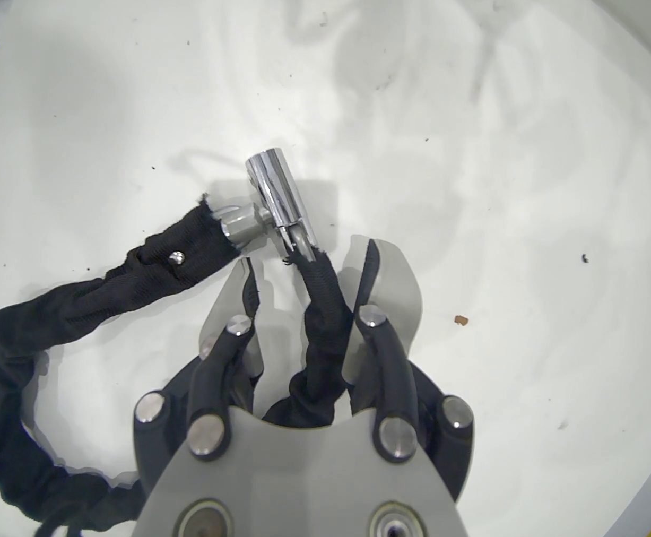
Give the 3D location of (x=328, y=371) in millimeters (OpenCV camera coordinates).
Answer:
(1, 51, 126)

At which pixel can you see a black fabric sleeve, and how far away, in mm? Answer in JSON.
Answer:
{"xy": [61, 309], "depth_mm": 107}

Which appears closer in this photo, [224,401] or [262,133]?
[224,401]

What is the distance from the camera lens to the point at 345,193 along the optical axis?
0.130m

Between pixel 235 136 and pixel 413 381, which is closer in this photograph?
pixel 413 381

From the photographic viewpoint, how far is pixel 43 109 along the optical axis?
0.338 feet

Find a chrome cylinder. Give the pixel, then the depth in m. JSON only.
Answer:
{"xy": [279, 195], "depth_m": 0.111}

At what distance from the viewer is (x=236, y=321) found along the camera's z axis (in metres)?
0.087

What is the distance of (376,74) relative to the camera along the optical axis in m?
0.120

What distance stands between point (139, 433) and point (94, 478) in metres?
0.156

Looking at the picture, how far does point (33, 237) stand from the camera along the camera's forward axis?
114mm

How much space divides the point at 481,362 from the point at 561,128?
146 millimetres

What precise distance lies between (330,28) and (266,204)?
90mm

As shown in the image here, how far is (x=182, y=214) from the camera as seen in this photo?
0.122 metres

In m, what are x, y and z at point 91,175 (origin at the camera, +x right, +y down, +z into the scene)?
(-0.115, -0.046, 0.113)

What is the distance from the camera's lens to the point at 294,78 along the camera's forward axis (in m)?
0.116

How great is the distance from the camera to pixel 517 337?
0.164m

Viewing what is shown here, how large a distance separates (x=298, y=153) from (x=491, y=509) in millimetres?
304
